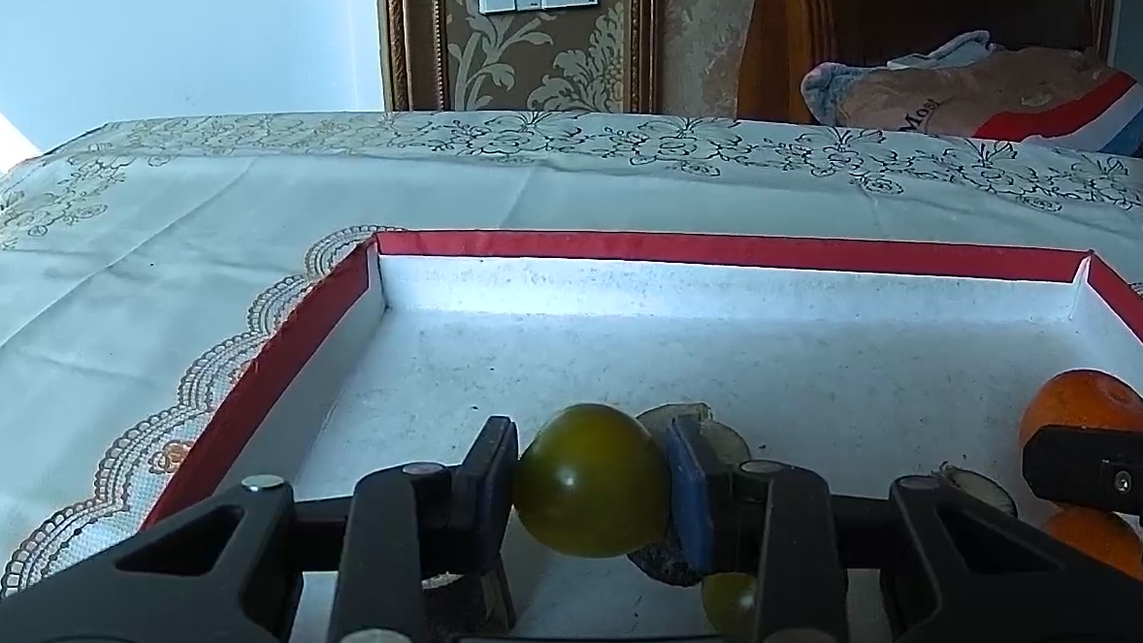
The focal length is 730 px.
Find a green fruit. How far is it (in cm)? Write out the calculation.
Position in the image: (589, 484)
Endpoints: (591, 403), (591, 557)
Apparent size = 557 - 403 = 154 px
Actual size ≈ 3.0 cm
Distance = focal length × actual size / apparent size = 730 × 3.0 / 154 = 14.2 cm
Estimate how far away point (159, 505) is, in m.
0.148
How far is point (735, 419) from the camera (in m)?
0.234
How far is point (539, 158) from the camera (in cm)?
48.6
